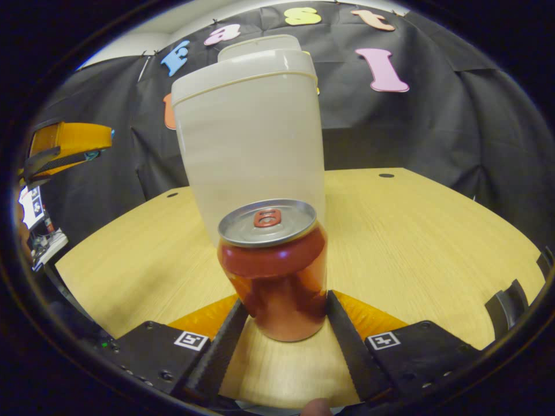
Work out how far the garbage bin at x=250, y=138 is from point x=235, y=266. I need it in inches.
~6.3 in
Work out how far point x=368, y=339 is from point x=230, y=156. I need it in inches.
~8.7 in
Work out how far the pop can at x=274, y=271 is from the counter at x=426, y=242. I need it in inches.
~8.9 in
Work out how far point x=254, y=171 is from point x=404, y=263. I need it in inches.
~8.3 in
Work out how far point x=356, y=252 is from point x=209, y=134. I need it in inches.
~9.4 in
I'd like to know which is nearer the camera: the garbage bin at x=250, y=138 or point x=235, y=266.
Point x=235, y=266.
